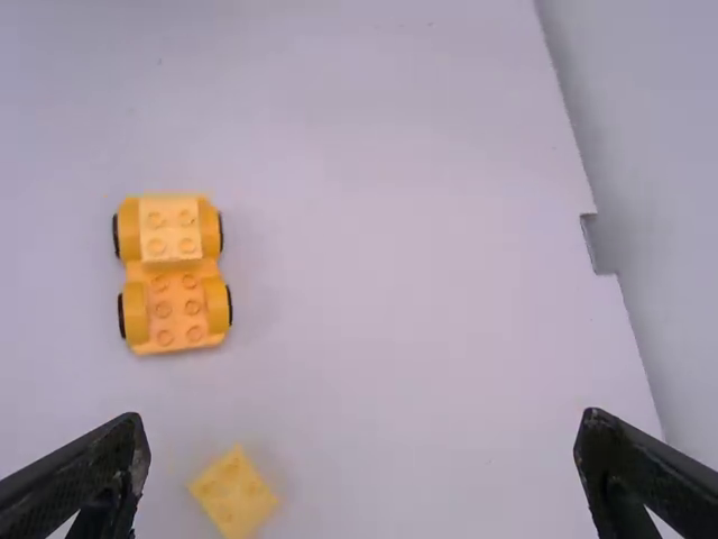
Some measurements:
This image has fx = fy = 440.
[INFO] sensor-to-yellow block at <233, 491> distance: 24.3 centimeters.
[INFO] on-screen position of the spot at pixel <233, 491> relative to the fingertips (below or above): Below.
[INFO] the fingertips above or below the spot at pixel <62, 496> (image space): Above.
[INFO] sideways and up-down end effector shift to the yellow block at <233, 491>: Left: 7.2 centimeters, down: 14.2 centimeters.
